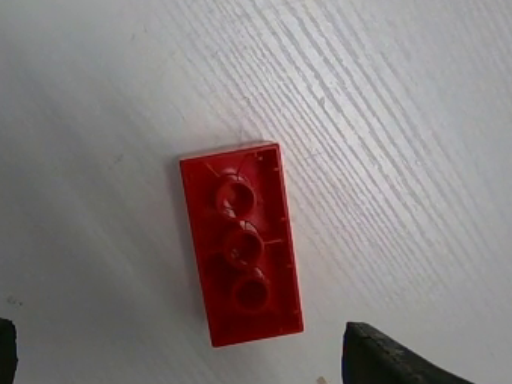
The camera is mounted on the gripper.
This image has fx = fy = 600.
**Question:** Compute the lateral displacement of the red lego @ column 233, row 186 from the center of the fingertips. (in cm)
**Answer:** 1.7 cm to the right

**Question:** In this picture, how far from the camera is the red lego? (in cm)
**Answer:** ~19.1 cm

